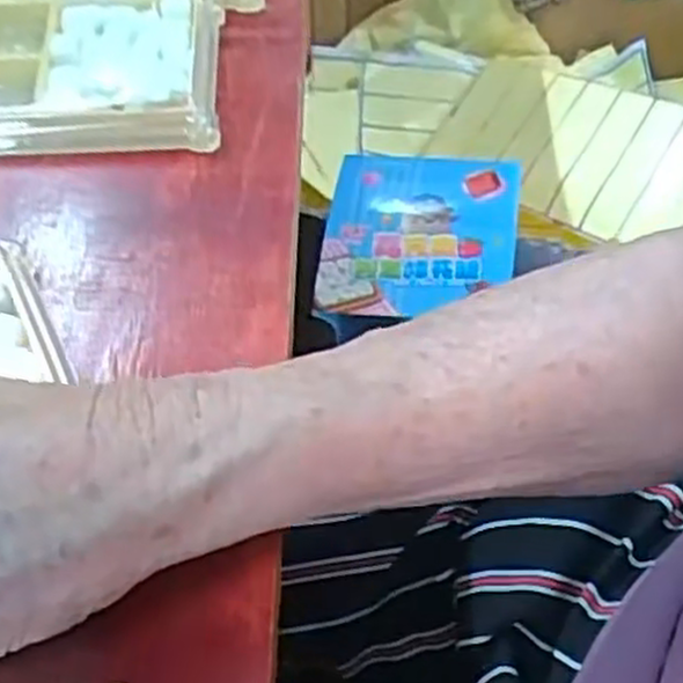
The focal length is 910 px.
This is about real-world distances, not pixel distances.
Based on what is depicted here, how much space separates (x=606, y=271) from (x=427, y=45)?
0.885 meters

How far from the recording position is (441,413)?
0.739 feet

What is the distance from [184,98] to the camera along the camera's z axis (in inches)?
13.54

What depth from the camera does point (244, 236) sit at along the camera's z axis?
0.323 m

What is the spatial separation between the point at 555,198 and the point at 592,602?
2.318ft

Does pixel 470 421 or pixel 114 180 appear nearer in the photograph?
pixel 470 421

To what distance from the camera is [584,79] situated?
107.1 cm

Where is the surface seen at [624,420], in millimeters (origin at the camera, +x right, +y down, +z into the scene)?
(78, 22, 248)

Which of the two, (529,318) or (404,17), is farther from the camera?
(404,17)

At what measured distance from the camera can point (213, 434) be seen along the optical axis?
0.670 feet

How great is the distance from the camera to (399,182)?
78.1 cm

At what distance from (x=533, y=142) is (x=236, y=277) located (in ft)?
2.606

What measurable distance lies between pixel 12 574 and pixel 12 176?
0.195m

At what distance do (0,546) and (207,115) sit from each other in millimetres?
204

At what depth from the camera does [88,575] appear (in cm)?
19.1

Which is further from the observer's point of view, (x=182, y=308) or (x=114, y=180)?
(x=114, y=180)

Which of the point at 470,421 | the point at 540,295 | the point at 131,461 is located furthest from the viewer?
the point at 540,295

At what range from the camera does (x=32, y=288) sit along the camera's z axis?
0.308 metres

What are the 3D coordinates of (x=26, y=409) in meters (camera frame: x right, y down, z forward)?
(-0.069, 0.015, 0.202)

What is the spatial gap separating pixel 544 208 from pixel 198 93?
71.7cm

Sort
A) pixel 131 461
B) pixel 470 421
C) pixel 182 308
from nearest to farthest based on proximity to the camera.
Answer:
1. pixel 131 461
2. pixel 470 421
3. pixel 182 308

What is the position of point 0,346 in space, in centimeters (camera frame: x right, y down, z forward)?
(-10.6, 0.2, 28.9)

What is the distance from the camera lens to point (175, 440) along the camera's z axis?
0.201m
